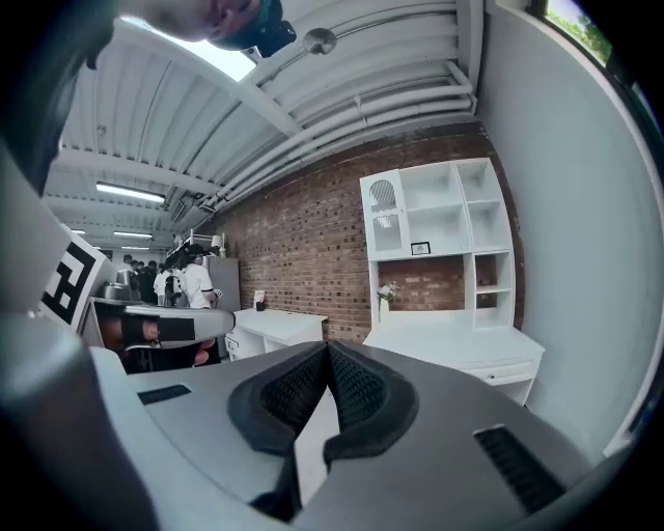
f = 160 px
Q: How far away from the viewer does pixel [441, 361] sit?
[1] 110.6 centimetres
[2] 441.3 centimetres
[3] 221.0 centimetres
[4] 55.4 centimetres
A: [4] 55.4 centimetres
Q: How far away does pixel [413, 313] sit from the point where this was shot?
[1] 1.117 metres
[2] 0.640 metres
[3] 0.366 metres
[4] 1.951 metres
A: [1] 1.117 metres
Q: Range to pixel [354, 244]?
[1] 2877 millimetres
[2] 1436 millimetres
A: [2] 1436 millimetres
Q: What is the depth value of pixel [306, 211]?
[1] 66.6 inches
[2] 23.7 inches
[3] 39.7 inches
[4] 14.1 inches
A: [1] 66.6 inches
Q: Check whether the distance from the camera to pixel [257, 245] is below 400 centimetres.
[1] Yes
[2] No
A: [1] Yes
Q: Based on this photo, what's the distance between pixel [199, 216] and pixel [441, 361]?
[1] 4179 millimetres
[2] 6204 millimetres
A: [1] 4179 millimetres
